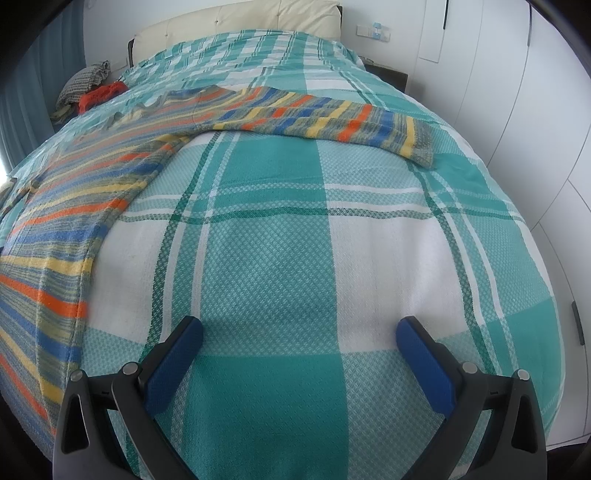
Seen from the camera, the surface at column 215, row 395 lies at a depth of 71 mm.
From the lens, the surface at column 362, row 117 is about 204 mm away.
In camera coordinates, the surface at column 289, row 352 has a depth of 83 mm.
